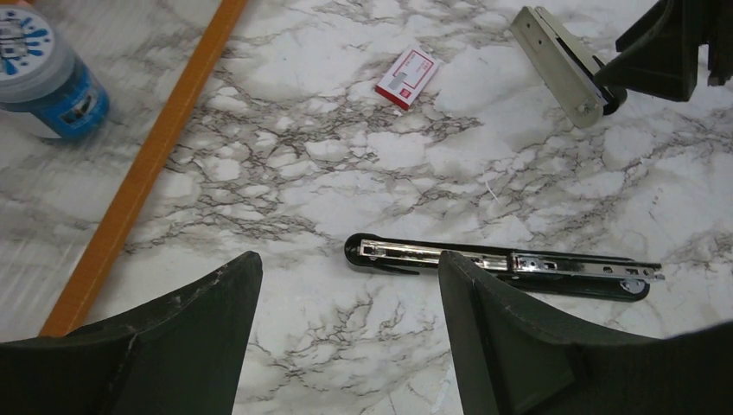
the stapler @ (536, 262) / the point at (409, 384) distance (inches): 5.8
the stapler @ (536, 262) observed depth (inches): 12.5
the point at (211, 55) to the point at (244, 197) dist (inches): 5.3
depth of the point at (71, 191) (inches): 11.7
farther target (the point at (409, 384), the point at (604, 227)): point at (604, 227)
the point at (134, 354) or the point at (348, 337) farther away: point at (348, 337)
